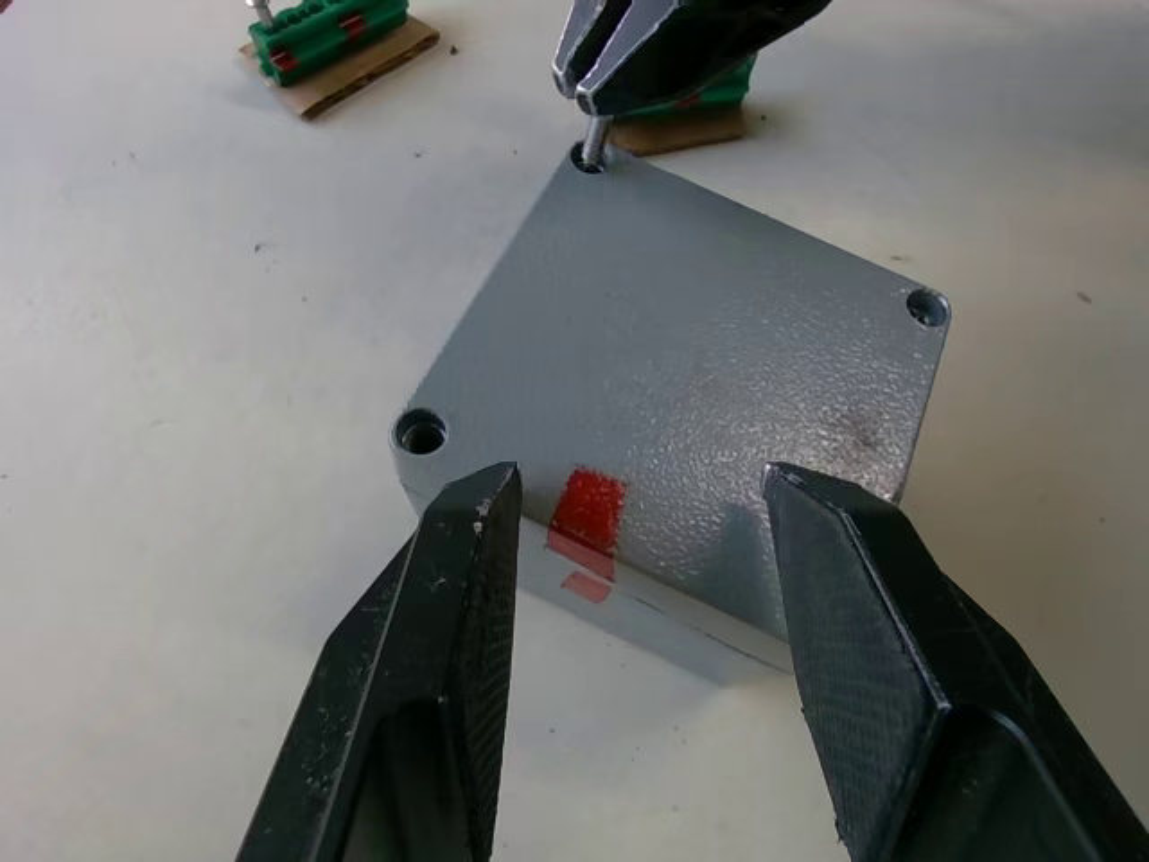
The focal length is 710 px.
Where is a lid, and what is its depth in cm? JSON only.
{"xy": [701, 361], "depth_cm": 11.6}
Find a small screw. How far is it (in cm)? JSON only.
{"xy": [591, 146], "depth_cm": 12.6}
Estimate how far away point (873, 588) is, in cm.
6.7
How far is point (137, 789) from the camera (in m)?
0.130
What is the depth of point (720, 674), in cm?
14.4
